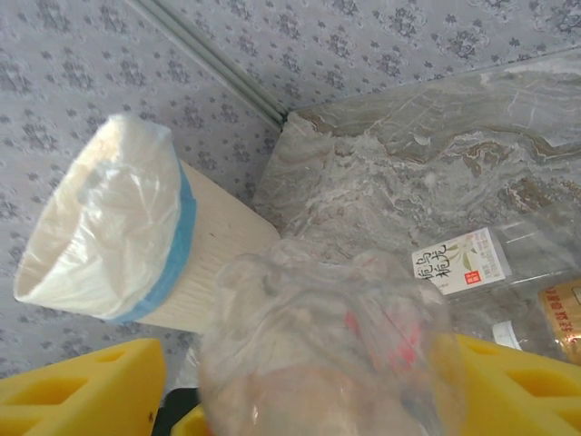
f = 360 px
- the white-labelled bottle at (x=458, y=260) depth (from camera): 34.5 cm.
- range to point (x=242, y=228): 52.6 cm.
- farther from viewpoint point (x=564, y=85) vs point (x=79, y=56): Point (x=79, y=56).
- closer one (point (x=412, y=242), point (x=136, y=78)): Point (x=412, y=242).
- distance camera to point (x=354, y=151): 58.6 cm.
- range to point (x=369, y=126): 58.7 cm.
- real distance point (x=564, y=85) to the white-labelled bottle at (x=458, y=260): 24.9 cm.
